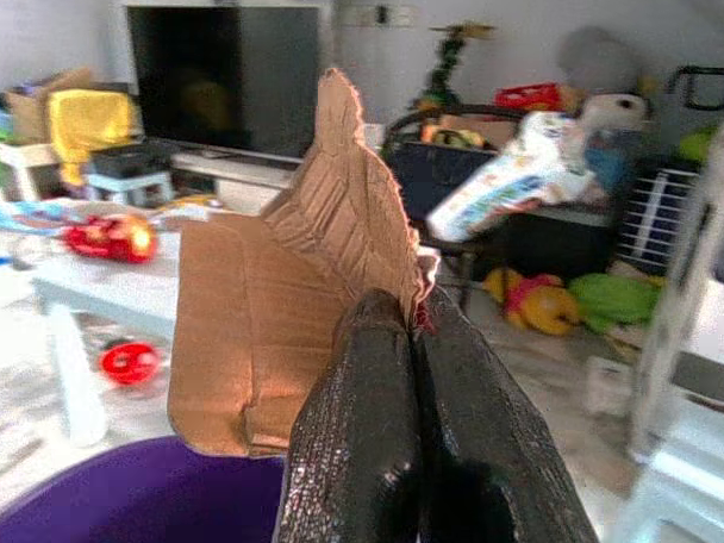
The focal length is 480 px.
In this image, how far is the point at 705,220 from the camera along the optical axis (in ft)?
3.54

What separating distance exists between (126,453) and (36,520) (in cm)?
7.1

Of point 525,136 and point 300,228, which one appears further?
point 525,136

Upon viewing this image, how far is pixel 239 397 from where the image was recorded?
4.65 inches

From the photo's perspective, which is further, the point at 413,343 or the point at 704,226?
the point at 704,226

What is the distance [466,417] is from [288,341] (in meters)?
0.08

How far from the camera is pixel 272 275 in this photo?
0.15 meters

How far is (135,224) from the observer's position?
37.75 inches

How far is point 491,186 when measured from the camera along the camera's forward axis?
1241 millimetres

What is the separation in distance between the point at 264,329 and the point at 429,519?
83 millimetres

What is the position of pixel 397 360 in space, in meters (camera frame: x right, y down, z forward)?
(0.005, 0.012, 0.068)

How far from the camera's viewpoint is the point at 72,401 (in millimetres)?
1068

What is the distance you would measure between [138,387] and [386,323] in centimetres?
140.6

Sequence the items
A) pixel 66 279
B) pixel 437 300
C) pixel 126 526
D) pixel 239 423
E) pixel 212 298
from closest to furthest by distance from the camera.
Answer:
pixel 437 300 → pixel 239 423 → pixel 212 298 → pixel 126 526 → pixel 66 279

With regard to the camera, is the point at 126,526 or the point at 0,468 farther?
the point at 0,468

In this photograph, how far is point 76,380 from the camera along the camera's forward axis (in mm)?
1053

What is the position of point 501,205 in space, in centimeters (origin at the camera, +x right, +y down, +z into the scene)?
(35.7, -16.9, 124.8)

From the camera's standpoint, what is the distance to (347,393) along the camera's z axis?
0.207ft

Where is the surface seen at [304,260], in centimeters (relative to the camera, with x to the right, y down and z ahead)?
(-1.8, -0.4, 15.3)

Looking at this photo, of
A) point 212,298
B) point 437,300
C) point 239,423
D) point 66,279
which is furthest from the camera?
point 66,279

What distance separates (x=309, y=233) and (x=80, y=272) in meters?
0.97

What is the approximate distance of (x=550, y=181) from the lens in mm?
1176
